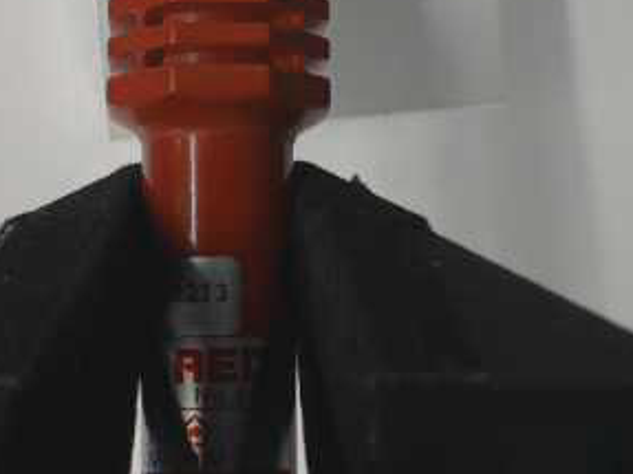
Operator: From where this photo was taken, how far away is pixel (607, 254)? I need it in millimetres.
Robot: That's 217 mm.
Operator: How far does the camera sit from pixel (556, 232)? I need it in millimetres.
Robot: It's about 216 mm away.
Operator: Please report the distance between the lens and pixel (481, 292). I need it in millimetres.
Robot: Estimated at 101 mm.
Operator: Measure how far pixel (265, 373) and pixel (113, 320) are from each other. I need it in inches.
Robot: approx 1.0 in
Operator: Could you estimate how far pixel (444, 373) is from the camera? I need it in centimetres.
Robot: I'd estimate 8.4 cm.
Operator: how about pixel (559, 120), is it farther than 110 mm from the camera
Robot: yes
